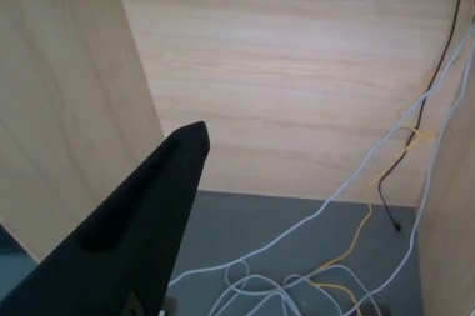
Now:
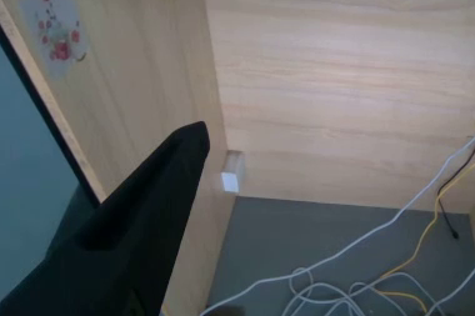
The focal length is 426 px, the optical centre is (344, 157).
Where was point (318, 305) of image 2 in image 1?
[250, 296]
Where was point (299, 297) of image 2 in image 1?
[232, 289]
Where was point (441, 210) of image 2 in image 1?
[383, 202]
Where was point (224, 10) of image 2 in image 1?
[139, 1]
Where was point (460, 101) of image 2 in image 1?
[386, 92]
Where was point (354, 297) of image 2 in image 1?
[287, 289]
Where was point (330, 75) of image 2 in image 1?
[254, 66]
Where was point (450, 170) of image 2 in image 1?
[388, 162]
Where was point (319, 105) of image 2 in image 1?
[248, 96]
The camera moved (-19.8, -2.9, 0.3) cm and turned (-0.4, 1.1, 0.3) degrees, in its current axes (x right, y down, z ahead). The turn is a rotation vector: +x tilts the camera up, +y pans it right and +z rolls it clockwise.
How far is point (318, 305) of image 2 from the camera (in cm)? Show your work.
In image 1: (250, 296)
Lens distortion: small
Corrected for the turn = (250, 296) rotated by (0.4, -1.1, -0.3) degrees = (242, 294)
Shift in x = 242 − 318 = -76 px
Pixels from centre = 242 − 344 = -102 px
Depth = (focal length × move right − pixels from centre × move ahead) ÷ shift = (426 × (-19.8) − (-102) × 0.3) ÷ (-76) = (-8434.8 − (-30.6)) ÷ (-76) = -8404.2 ÷ (-76) = 110.6 cm
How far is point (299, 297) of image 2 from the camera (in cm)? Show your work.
In image 1: (232, 289)
Lens distortion: small
Corrected for the turn = (232, 289) rotated by (0.4, -1.1, -0.3) degrees = (224, 287)
Shift in x = 224 − 299 = -75 px
Pixels from centre = 224 − 344 = -120 px
Depth = (focal length × move right − pixels from centre × move ahead) ÷ shift = (426 × (-19.8) − (-120) × 0.3) ÷ (-75) = (-8434.8 − (-36)) ÷ (-75) = -8398.8 ÷ (-75) = 112.0 cm
